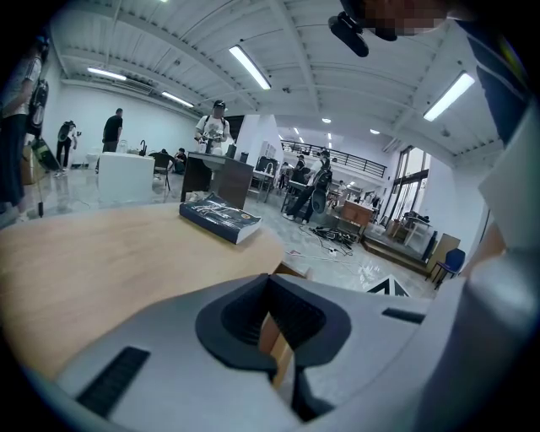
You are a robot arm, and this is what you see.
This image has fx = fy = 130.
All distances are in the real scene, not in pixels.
distance the spot at (346, 207) to the spot at (285, 218):
131 centimetres.
line length the spot at (208, 158) to the spot at (256, 180):
262 centimetres.
Euclidean the spot at (245, 97)–the spot at (250, 171):
299 centimetres.
